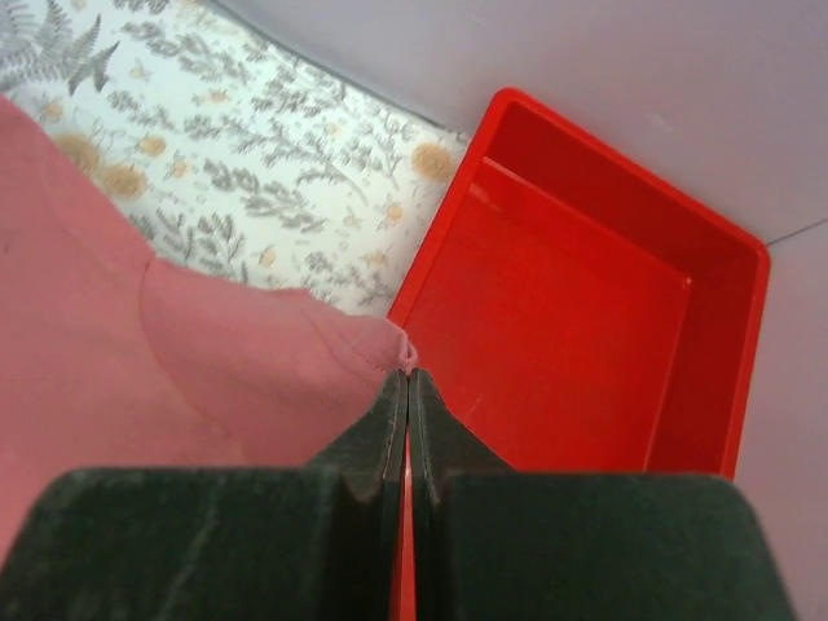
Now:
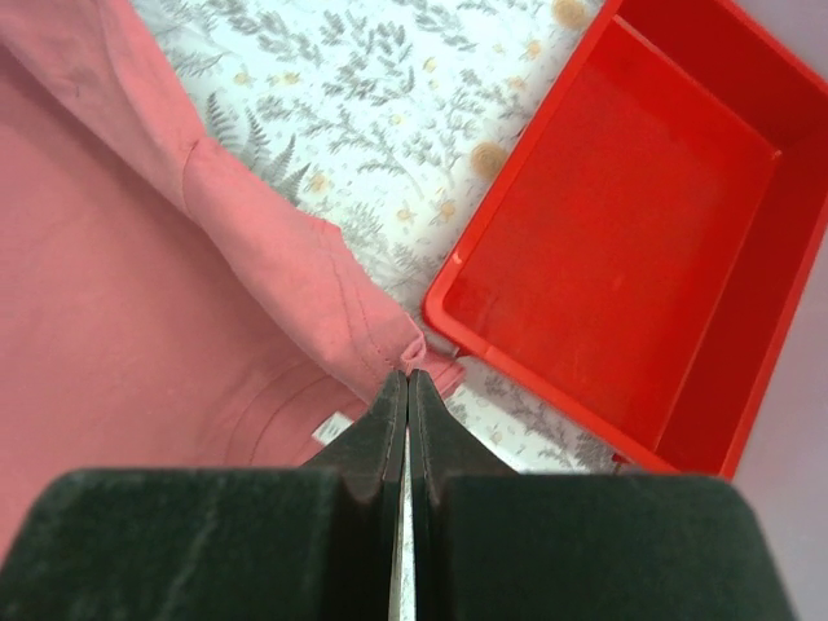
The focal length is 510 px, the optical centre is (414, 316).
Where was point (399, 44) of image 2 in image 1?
[226, 239]
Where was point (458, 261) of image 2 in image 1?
hidden
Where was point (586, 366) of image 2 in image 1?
hidden
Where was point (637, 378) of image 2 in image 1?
hidden
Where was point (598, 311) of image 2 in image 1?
hidden
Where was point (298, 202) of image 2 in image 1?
hidden
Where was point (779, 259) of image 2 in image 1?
[703, 425]
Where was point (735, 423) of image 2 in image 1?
out of view
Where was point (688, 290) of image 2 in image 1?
[609, 467]
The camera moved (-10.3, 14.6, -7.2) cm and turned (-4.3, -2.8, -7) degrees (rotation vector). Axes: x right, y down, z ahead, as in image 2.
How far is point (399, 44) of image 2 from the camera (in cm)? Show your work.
Match in image 1: (226, 239)
Lens distortion: small
With the camera's turn undone = (226, 239) rotated by (4.3, 2.8, 7) degrees = (264, 180)
Parallax in y = 180 - 44 = 136 px
Pixels from centre = 180 - 316 = -136 px
Depth = (focal length * move down - pixels from centre * move ahead) / parallax = (510 * 14.6 - (-136) * (-7.2)) / 136 = (7446 - 979.2) / 136 = 6466.8 / 136 = 47.6 cm
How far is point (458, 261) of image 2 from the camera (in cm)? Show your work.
Match in image 1: hidden, so can't triangulate
Estimated depth ~ 37.1 cm
